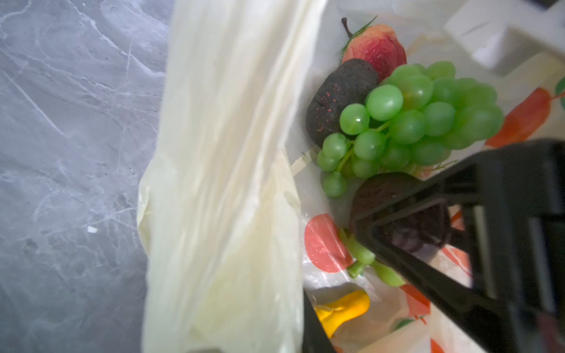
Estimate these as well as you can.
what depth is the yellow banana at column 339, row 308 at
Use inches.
5.4
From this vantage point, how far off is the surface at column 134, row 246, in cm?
13.0
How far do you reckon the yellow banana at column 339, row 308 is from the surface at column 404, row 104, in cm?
13.5
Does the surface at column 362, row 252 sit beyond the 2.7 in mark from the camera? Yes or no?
Yes
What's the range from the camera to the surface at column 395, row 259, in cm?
9.7
